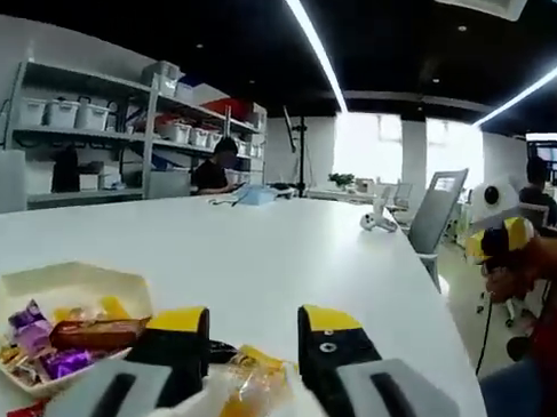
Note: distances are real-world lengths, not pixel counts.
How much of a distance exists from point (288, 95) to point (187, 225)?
505.0cm

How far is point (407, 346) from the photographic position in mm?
188

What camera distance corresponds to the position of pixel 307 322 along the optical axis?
93mm

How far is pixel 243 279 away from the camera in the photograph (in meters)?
0.344

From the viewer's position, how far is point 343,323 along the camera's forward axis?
8.6 centimetres

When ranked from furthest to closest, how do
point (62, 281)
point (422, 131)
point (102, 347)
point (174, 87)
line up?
point (422, 131), point (174, 87), point (62, 281), point (102, 347)

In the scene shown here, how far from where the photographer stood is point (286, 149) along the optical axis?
5472 mm

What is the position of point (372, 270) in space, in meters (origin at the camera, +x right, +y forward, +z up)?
(0.172, 0.405, -0.111)

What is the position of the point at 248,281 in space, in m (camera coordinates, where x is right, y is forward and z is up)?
(-0.041, 0.336, -0.106)

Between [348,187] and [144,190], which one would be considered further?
[348,187]

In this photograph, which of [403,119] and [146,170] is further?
[403,119]

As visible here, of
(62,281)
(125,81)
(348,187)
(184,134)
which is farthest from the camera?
(348,187)

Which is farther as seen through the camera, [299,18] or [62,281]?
[299,18]

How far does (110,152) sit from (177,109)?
1.060 meters

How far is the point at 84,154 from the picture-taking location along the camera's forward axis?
194.1cm

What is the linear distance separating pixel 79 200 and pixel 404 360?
2.839 meters

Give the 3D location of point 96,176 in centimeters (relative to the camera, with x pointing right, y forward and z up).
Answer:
(-180.9, 190.1, 31.6)

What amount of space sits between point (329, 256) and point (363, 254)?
3.33 inches

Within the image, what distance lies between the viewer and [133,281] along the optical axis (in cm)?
22.2

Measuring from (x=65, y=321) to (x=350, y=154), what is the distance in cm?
577.8

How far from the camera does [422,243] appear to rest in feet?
2.776

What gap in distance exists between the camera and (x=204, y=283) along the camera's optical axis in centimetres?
31.3

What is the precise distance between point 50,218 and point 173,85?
247.1cm
